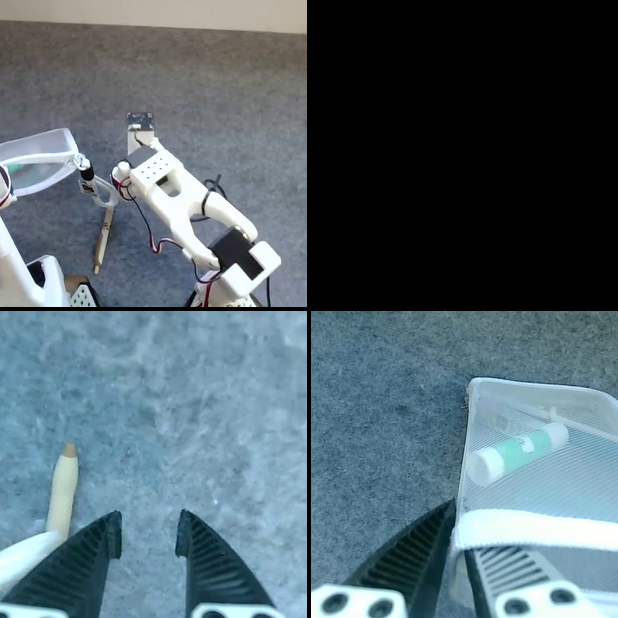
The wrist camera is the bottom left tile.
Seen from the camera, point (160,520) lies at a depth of 144 millimeters.
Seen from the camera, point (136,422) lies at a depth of 130 millimeters.
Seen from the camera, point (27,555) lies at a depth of 126 millimeters.
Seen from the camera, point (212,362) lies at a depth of 121 millimeters.
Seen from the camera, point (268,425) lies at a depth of 127 millimeters.
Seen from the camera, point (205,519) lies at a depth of 142 millimeters.
